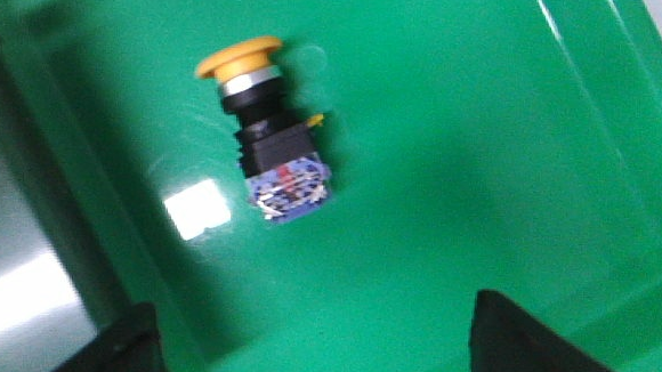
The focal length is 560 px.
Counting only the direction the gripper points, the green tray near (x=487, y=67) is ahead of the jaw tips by 17.4 cm.
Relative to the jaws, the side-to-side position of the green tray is 8.0 cm to the right.
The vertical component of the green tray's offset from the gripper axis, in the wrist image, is 3.0 cm up.
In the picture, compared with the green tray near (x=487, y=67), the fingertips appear lower.
